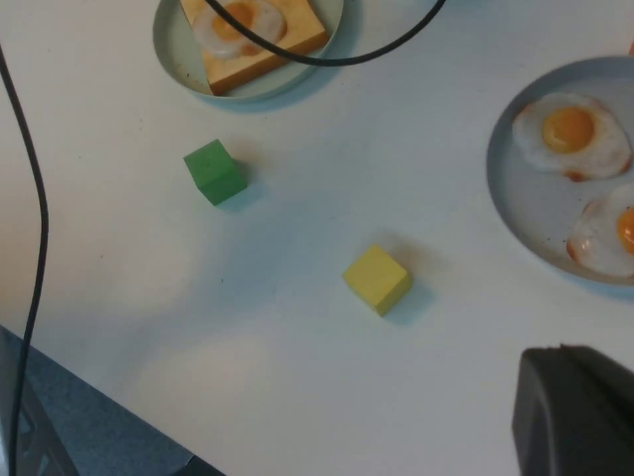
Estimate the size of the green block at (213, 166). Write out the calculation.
Actual size ≈ 4.9 cm
Edges: (202, 147), (231, 197)
Apparent size = √((231 − 202)² + (197 − 147)²) = 58 px
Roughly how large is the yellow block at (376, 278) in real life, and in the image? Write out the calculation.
Actual size ≈ 4.5 cm
Edges: (356, 259), (400, 300)
Apparent size = √((400 − 356)² + (300 − 259)²) = 60 px
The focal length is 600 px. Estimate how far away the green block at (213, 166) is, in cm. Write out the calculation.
Distance from the camera = focal length × actual size ÷ apparent size = 600 × 4.9 ÷ 58 = 50.7 cm
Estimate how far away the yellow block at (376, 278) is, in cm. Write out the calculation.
Distance from the camera = focal length × actual size ÷ apparent size = 600 × 4.5 ÷ 60 = 45.0 cm
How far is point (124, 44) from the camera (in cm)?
61.2
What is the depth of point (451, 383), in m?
0.428
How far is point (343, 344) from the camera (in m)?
0.455
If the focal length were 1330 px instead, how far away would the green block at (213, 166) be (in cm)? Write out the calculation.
Distance from the camera = focal length × actual size ÷ apparent size = 1330 × 4.9 ÷ 58 = 112.4 cm
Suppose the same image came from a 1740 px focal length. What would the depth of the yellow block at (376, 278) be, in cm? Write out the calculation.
Distance from the camera = focal length × actual size ÷ apparent size = 1740 × 4.5 ÷ 60 = 130.5 cm
